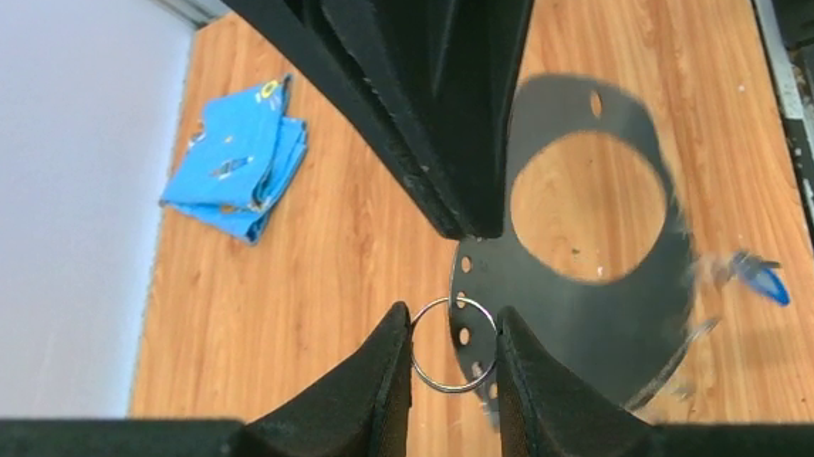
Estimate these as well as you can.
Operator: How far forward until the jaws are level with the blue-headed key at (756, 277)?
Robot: 15 centimeters
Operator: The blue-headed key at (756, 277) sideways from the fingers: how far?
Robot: 19 centimeters right
